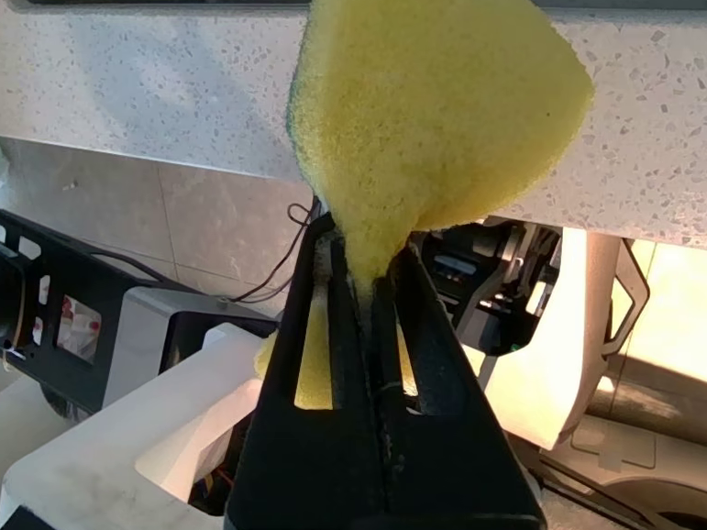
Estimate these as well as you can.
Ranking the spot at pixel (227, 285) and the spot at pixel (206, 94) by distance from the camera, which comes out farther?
the spot at pixel (227, 285)
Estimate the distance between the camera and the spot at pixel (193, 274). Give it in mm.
1686mm
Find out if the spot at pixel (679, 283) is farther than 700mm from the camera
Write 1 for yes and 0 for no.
1
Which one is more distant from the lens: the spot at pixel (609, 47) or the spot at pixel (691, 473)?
the spot at pixel (691, 473)
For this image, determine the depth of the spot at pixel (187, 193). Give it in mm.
1577mm
